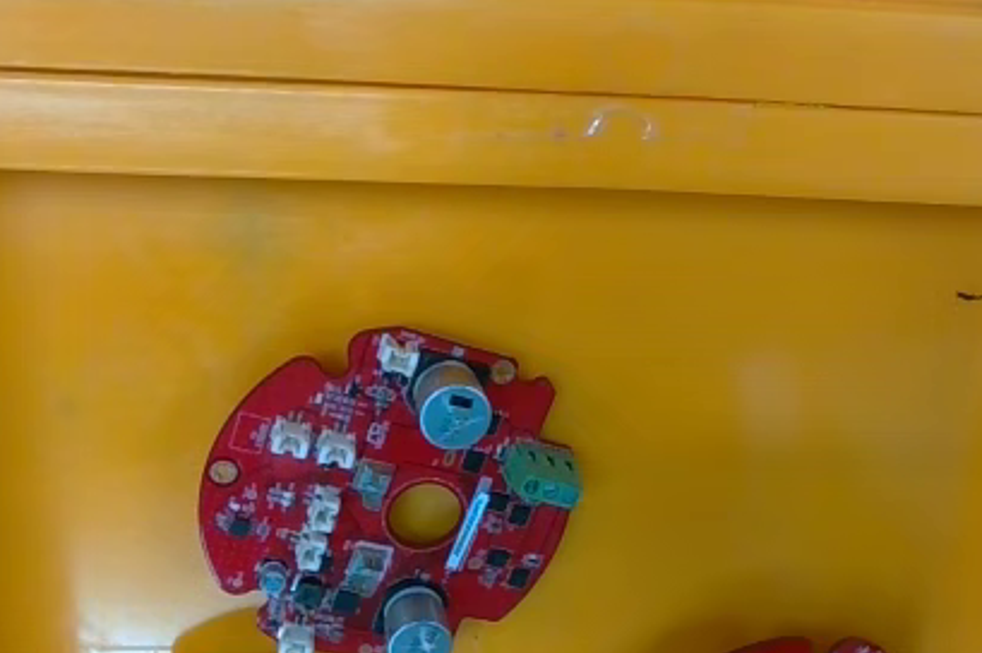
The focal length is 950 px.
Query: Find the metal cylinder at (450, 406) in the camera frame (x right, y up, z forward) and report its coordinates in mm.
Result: -14, -14, 208
